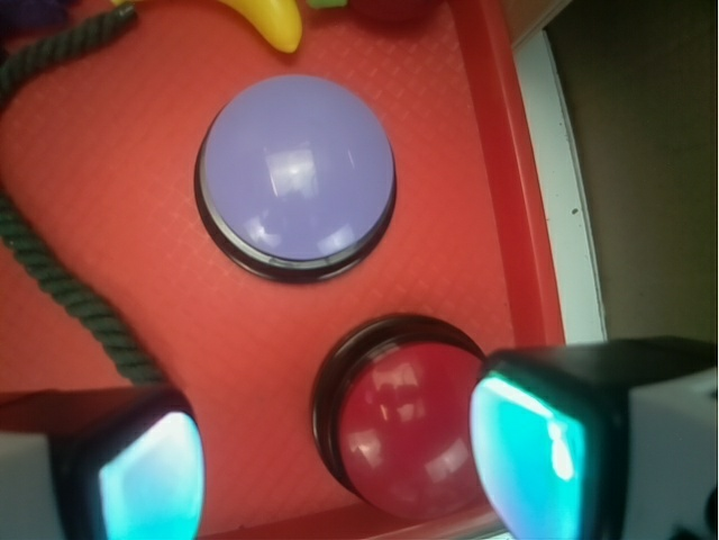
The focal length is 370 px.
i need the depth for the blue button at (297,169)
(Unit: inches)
That's 5.3 in.

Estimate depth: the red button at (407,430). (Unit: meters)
Somewhere near 0.139 m.

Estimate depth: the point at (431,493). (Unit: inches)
Looks like 5.5 in.

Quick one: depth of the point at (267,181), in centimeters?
It's about 13.4 cm away.

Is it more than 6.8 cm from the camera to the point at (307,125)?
yes

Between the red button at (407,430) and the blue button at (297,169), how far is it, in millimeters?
Roughly 105 mm.

